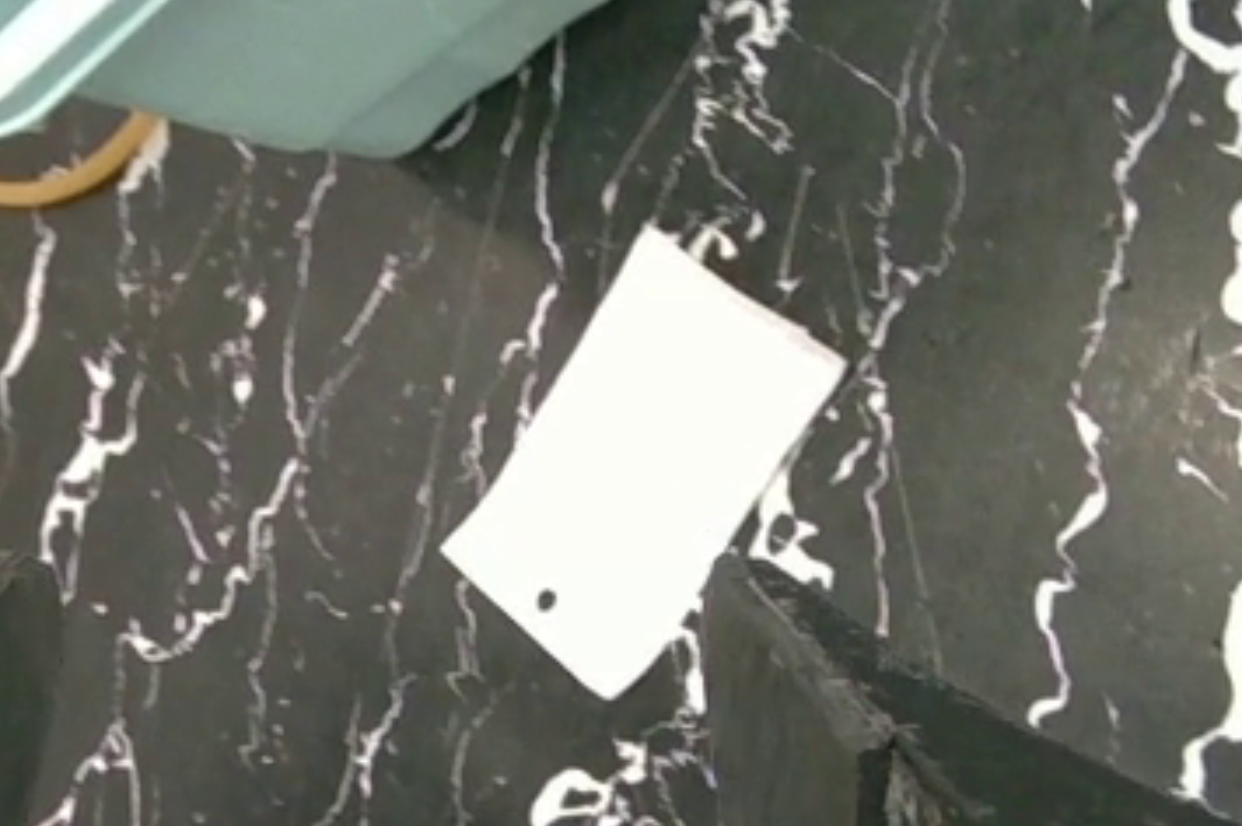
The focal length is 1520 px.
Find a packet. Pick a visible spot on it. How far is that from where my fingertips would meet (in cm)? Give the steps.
Where the fingertips would meet: at (370, 588), depth ≈ 14.9 cm
Packet: at (648, 456), depth ≈ 35.6 cm
Forward = object depth - fingertip depth = 35.6 - 14.9 = 20.7 cm
Right of the fingertips ≈ 5.4 cm
Down from the fingertips ≈ -0.6 cm
Total distance = √(forward² + right² + down²) = √(20.7² + 5.4² + (-0.6)²) = 21.4 cm
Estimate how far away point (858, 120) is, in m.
0.341
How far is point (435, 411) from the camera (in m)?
0.395
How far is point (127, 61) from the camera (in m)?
0.293
